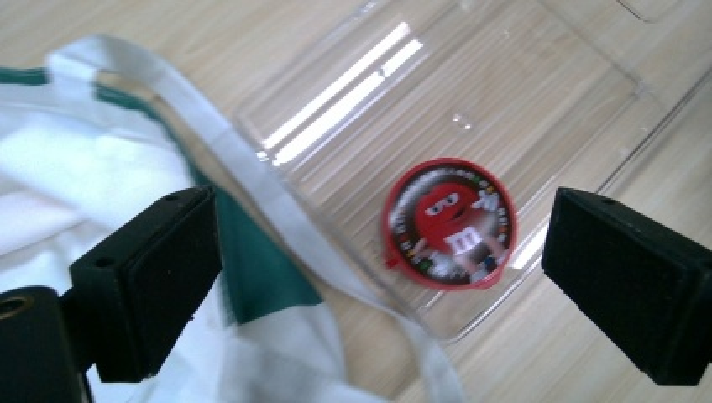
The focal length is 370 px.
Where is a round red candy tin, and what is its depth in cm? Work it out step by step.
Location: (449, 224)
Opposite edges: (389, 195), (509, 255)
Span in pixels = √((509 − 389)² + (255 − 195)²) = 134 px
Actual span ≈ 6.3 cm
Depth = focal length × actual span ÷ span in pixels = 370 × 6.3 ÷ 134 = 17.4 cm
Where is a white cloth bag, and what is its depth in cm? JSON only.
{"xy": [74, 160], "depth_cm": 20.9}
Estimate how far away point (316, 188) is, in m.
0.259
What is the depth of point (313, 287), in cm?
24.0
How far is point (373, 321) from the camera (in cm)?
24.1
